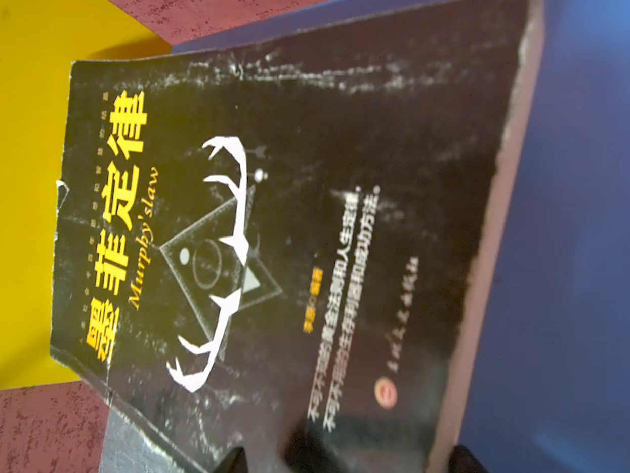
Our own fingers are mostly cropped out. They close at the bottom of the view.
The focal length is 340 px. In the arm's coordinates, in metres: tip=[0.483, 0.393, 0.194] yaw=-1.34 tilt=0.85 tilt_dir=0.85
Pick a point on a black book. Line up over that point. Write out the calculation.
Black book: pixel (285, 186)
Going straight down, the gripper lands at: (338, 470)
Error right in the image ≈ -0.010 m
Error up in the image ≈ 0.076 m
Image right, in the arm's axes = (cos(yaw), sin(yaw)) = (cos(-1.34), sin(-1.34)) = (0.229, -0.973)
Image up, in the arm's axes = (-sin(yaw), cos(yaw)) = (0.973, 0.229)
Move = error right · image right + error up · image up = -0.010 · (0.229, -0.973) + 0.076 · (0.973, 0.229) = (0.072, 0.027) m
Goal = tip + move = (0.483, 0.393) + (0.072, 0.027) = (0.555, 0.420) m
Distance to move = √(0.072² + 0.027²) = 0.077 m
Lined up to begin with (within 0.02 m)? 0.077 ≥ 0.02, so no
